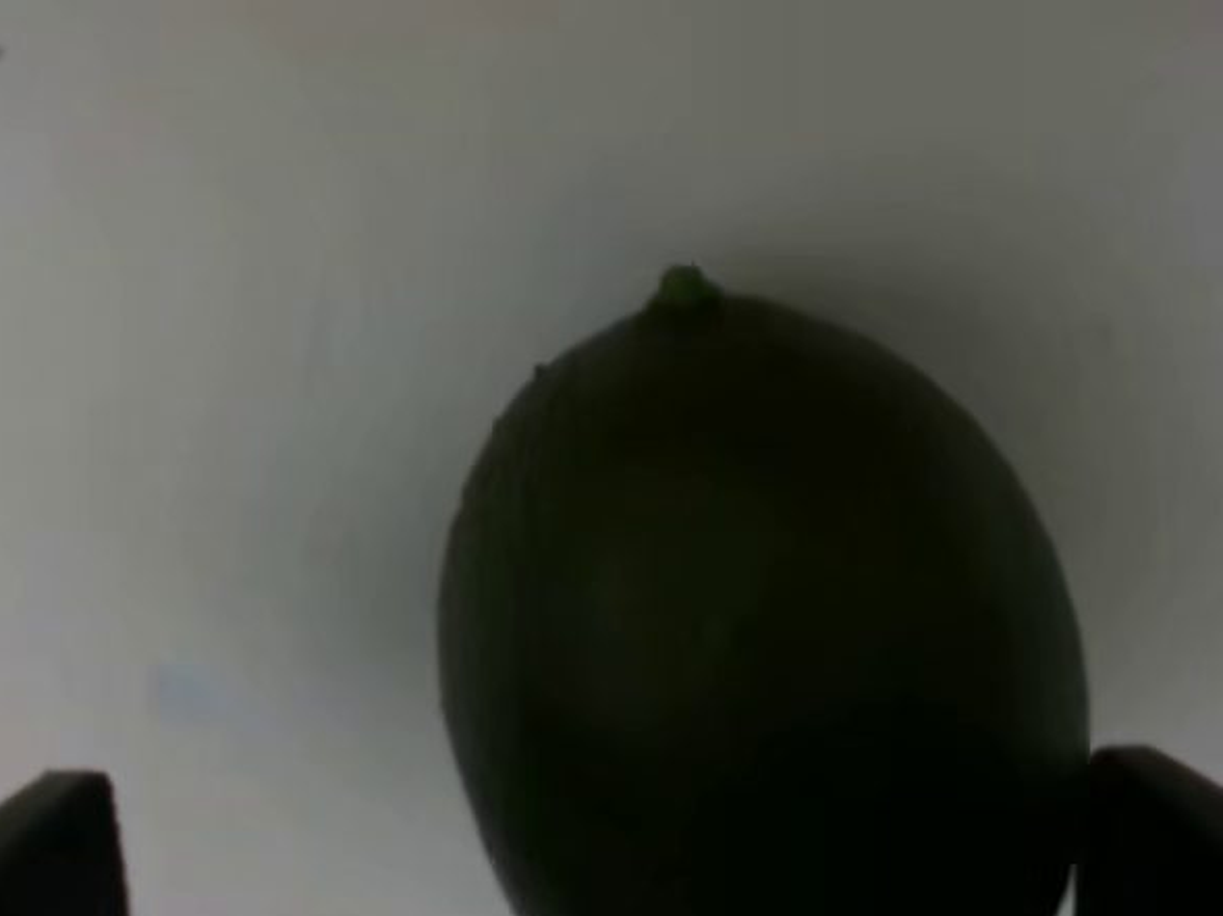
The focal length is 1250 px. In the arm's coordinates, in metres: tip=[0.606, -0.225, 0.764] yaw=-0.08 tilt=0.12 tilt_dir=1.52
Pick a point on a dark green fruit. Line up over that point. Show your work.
Dark green fruit: pixel (767, 647)
Going straight down, the gripper lands at: (586, 604)
Gap right in the picture ≈ 0.012 m
Gap up in the picture ≈ 0.024 m (measured in the arm's xy plane; from this camera angle, the point appears below the landing spot)
Picture right, in the arm's axes = (cos(yaw), sin(yaw)) = (cos(-0.08), sin(-0.08)) = (0.997, -0.080)
Picture up, in the arm's axes = (-sin(yaw), cos(yaw)) = (0.080, 0.997)
Move = gap right × picture right + gap up × picture up = 0.012 × (0.997, -0.080) + 0.024 × (0.080, 0.997) = (0.014, 0.023) m
New position = tip + move = (0.606, -0.225) + (0.014, 0.023) = (0.620, -0.202) m
Length of the move = √(0.014² + 0.023²) = 0.027 m
Lined up before the move (within 0.02 m)? 0.027 ≥ 0.02, so no
